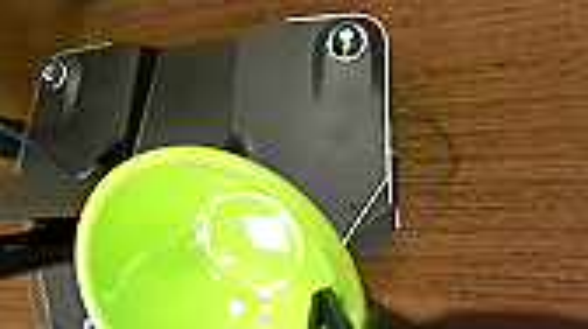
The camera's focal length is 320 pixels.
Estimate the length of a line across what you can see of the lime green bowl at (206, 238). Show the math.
True span: about 10.2 cm
Endpoints: (78, 238), (337, 238)
Span in the image = 337 - 78 = 259 px
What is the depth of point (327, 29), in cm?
47.1
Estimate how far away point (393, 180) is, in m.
0.446
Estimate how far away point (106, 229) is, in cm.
13.1
